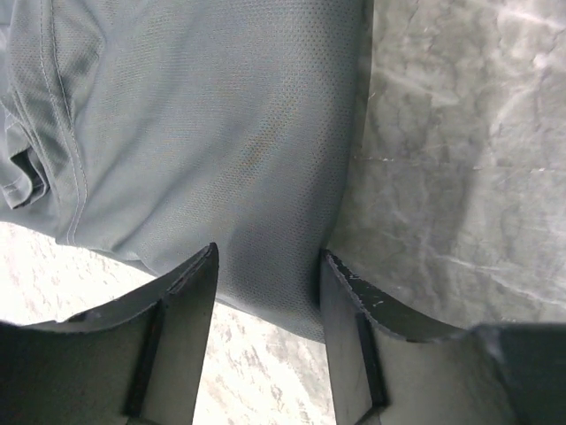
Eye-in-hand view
<question>How far away does the surface at column 227, row 87 sit from the point where this was shot? Report lengths in inches.</question>
<answer>The depth is 6 inches.</answer>
<question>how far between the surface at column 102, row 160 and the surface at column 317, row 42
Report lengths in inches.</question>
<answer>~6 inches</answer>
<question>How far is the surface at column 62, row 304 to the surface at column 539, row 135? Report lengths in inches.</question>
<answer>Estimated: 14 inches.</answer>
<question>From where this photo was taken, how far away is the surface at column 79, row 304? Report lengths in inches.</question>
<answer>It's about 11 inches away.</answer>
<question>I want to know how far the surface at column 539, row 135 is from the camera. Report lengths in inches.</question>
<answer>Roughly 4 inches.</answer>
<question>What's nearer the camera in this picture, the surface at column 317, row 42 or the surface at column 102, row 160?</question>
<answer>The closer one is the surface at column 317, row 42.</answer>
<question>Quick sanity check: the surface at column 62, row 304 more than 20 inches out from the camera?</question>
<answer>no</answer>
